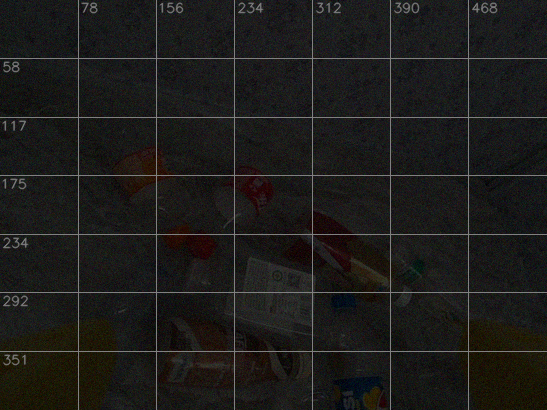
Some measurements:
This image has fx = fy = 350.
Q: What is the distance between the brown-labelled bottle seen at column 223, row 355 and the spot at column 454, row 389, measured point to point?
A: 0.357 m.
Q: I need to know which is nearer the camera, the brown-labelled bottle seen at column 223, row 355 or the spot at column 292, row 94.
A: The brown-labelled bottle seen at column 223, row 355.
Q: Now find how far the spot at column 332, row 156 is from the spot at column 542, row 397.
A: 0.570 m.
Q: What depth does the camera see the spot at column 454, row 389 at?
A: 0.473 m.
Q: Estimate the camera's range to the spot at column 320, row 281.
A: 0.407 m.
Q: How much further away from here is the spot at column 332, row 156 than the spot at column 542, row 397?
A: 0.554 m.
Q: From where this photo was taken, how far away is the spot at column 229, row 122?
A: 0.552 m.
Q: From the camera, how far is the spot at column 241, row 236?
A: 0.456 m.
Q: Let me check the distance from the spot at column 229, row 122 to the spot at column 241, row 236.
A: 0.197 m.
